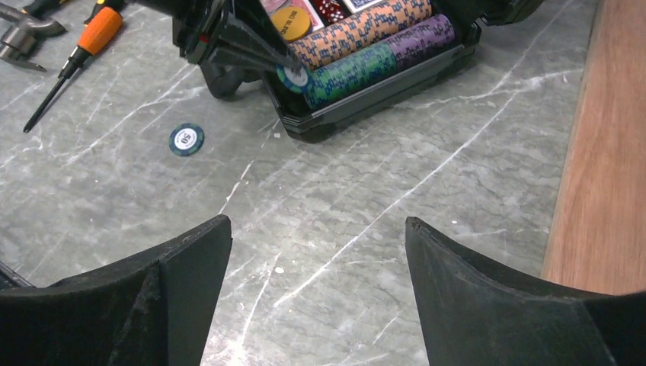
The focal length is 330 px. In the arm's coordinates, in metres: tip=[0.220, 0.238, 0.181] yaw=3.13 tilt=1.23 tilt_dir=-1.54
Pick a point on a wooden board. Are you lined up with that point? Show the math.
Wooden board: at (595, 257)
Going straight down, the gripper lands at: (346, 266)
Gap right in the image ~ 0.213 m
Gap up in the image ~ 0.003 m
Image right, in the arm's axes = (cos(yaw), sin(yaw)) = (cos(3.13), sin(3.13)) = (-1.000, 0.012)
Image up, in the arm's axes = (-sin(yaw), cos(yaw)) = (-0.012, -1.000)
Move = gap right * image right + gap up * image up = 0.213 * (-1.000, 0.012) + 0.003 * (-0.012, -1.000) = (-0.213, 0.000) m
New position = tip + move = (0.220, 0.238) + (-0.213, 0.000) = (0.007, 0.238) m
Distance to move = sqrt((-0.213)**2 + 0.000**2) = 0.213 m
Lined up (within 0.02 m)? 0.213 >= 0.02, so no
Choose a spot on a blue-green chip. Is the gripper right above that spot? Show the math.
Blue-green chip: at (187, 136)
Going straight down, the gripper lands at: (346, 266)
Gap right in the image ~ -0.176 m
Gap up in the image ~ 0.141 m
Image right, in the arm's axes = (cos(yaw), sin(yaw)) = (cos(3.13), sin(3.13)) = (-1.000, 0.012)
Image up, in the arm's axes = (-sin(yaw), cos(yaw)) = (-0.012, -1.000)
Move = gap right * image right + gap up * image up = -0.176 * (-1.000, 0.012) + 0.141 * (-0.012, -1.000) = (0.174, -0.143) m
New position = tip + move = (0.220, 0.238) + (0.174, -0.143) = (0.394, 0.095) m
Distance to move = sqrt(0.174**2 + (-0.143)**2) = 0.225 m
Lined up (within 0.02 m)? 0.225 >= 0.02, so no
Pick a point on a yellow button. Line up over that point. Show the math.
Yellow button: at (290, 19)
Going straight down, the gripper lands at: (346, 266)
Gap right in the image ~ -0.055 m
Gap up in the image ~ 0.264 m
Image right, in the arm's axes = (cos(yaw), sin(yaw)) = (cos(3.13), sin(3.13)) = (-1.000, 0.012)
Image up, in the arm's axes = (-sin(yaw), cos(yaw)) = (-0.012, -1.000)
Move = gap right * image right + gap up * image up = -0.055 * (-1.000, 0.012) + 0.264 * (-0.012, -1.000) = (0.052, -0.265) m
New position = tip + move = (0.220, 0.238) + (0.052, -0.265) = (0.272, -0.027) m
Distance to move = sqrt(0.052**2 + (-0.265)**2) = 0.270 m
Lined up before moving (within 0.02 m)? 0.270 >= 0.02, so no
